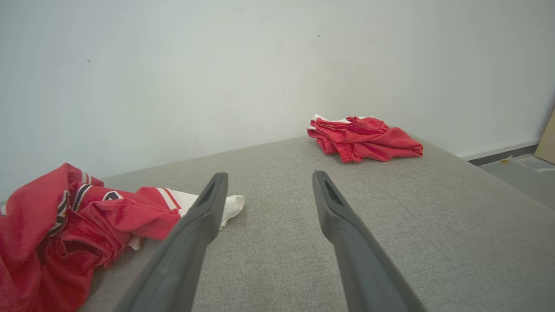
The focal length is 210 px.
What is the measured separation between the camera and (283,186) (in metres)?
0.310

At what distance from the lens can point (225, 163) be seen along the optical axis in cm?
40.5

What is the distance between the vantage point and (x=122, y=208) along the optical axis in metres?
0.208

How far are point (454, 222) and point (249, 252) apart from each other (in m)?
0.223

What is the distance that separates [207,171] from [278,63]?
1.150 feet

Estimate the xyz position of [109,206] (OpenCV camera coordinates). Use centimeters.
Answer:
(-16.8, 3.4, 20.2)

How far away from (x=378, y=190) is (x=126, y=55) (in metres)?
0.625

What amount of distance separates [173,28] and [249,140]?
326 mm

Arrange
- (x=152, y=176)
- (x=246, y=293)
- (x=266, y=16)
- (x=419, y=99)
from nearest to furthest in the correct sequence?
(x=246, y=293) → (x=152, y=176) → (x=266, y=16) → (x=419, y=99)

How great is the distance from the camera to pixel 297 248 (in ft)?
0.722

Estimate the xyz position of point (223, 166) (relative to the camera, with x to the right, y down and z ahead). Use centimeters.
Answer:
(-10.4, -1.0, 39.4)

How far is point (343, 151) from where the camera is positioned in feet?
1.074

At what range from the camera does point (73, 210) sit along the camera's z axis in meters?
0.199

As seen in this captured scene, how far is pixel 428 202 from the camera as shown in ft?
0.828

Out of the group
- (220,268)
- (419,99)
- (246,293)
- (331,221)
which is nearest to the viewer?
(331,221)

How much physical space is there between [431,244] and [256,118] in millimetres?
507

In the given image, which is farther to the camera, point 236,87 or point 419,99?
point 419,99

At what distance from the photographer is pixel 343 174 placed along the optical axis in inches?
12.47

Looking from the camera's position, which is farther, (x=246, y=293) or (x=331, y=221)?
(x=246, y=293)

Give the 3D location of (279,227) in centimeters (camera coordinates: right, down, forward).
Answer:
(0.0, 6.4, 24.5)

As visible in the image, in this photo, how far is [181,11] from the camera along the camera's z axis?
1.548ft

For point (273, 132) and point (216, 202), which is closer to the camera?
point (216, 202)

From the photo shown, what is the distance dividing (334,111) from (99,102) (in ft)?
2.087
